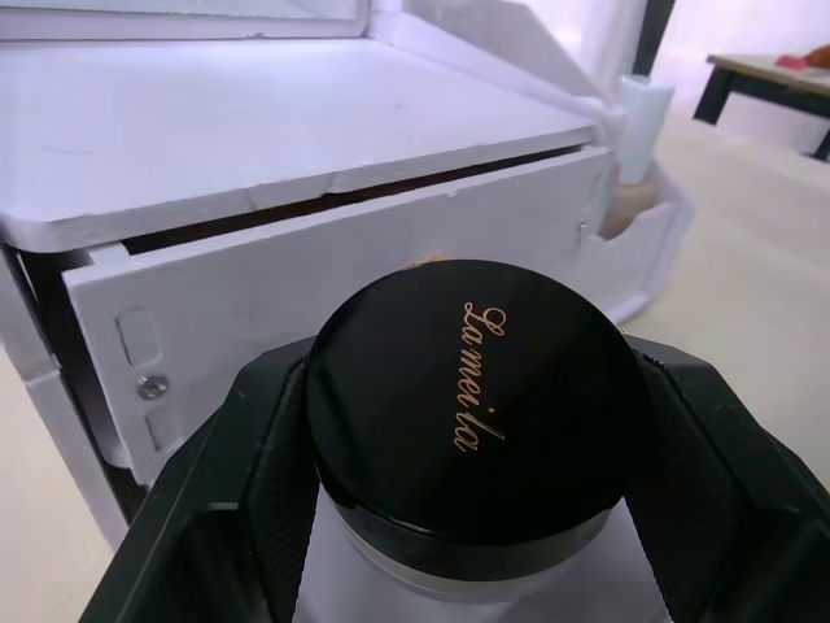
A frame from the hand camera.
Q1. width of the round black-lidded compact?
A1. 48 millimeters

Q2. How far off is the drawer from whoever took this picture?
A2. 96 millimeters

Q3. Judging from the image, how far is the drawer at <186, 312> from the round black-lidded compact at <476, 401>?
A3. 59 millimeters

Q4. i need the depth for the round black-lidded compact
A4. 72 millimeters

